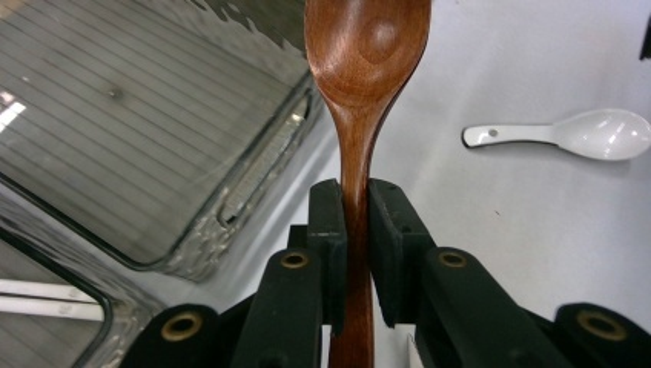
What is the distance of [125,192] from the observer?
20.7cm

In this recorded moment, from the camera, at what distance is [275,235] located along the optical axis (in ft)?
0.685

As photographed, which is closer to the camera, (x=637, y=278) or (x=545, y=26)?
(x=637, y=278)

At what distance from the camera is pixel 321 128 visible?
0.789 feet

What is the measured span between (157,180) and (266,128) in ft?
0.253

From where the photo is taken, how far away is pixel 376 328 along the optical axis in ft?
0.639

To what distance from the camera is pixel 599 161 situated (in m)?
0.254

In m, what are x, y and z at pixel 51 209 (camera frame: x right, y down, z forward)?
(-0.162, 0.015, 0.196)

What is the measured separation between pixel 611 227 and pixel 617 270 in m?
0.030

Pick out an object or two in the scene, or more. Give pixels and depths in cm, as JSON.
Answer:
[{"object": "white ceramic spoon", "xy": [584, 134], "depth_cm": 24.7}]

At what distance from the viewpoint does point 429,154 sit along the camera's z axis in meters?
0.242

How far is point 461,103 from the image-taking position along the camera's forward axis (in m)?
0.261

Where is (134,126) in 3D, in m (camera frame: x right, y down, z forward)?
(-0.129, -0.039, 0.224)

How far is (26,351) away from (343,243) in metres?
0.200

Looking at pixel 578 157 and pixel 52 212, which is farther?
pixel 578 157

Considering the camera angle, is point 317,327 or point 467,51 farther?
point 467,51

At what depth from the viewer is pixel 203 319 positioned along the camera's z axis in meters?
0.056

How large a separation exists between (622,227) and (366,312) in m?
0.251
